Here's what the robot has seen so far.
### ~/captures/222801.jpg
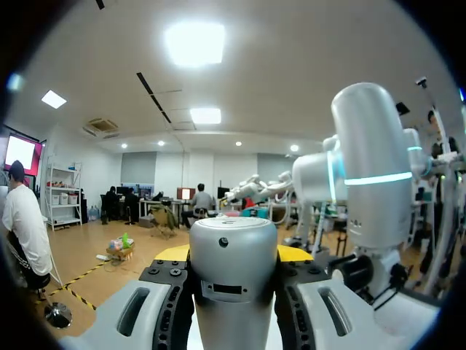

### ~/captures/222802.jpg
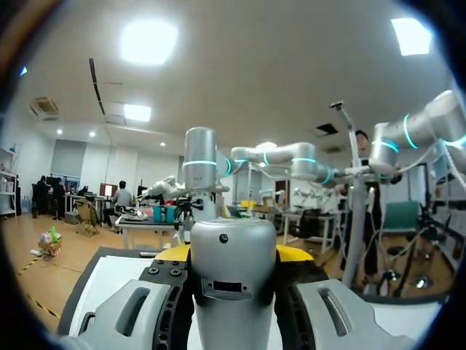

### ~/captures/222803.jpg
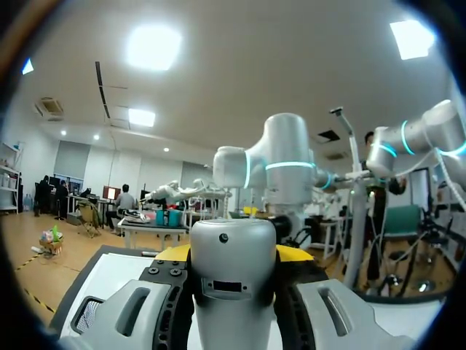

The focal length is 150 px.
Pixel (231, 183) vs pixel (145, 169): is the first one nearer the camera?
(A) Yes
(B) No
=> (A)
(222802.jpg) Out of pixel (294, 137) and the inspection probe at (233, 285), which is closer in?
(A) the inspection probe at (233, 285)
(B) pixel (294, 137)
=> (A)
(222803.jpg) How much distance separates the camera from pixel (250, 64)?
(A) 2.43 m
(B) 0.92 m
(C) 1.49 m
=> (C)
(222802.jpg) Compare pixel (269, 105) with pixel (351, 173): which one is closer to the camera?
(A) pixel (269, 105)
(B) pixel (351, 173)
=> (B)
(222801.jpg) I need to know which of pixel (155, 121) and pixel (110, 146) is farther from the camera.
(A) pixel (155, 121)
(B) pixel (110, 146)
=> (B)
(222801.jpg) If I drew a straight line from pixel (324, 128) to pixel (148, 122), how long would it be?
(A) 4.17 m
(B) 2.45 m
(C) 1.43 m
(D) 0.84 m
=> (A)
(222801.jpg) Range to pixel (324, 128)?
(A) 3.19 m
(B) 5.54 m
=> (A)
